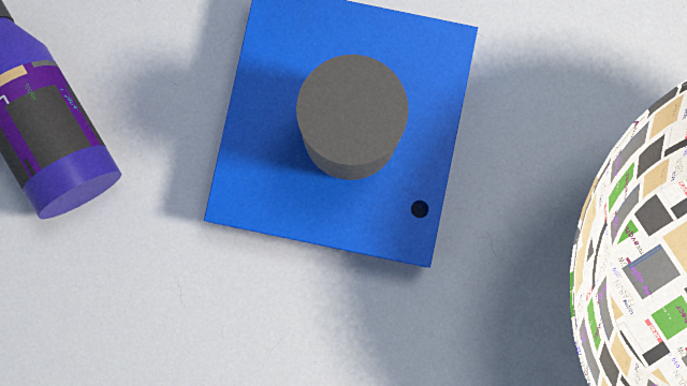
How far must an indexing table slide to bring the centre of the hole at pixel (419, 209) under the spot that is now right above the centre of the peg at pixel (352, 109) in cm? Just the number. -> 5.0
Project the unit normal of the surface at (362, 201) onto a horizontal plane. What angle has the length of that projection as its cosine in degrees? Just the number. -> 90
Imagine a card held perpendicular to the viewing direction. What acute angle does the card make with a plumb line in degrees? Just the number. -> 86
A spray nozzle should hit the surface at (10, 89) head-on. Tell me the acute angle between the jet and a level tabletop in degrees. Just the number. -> 86
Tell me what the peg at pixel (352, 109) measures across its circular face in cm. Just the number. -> 4.6
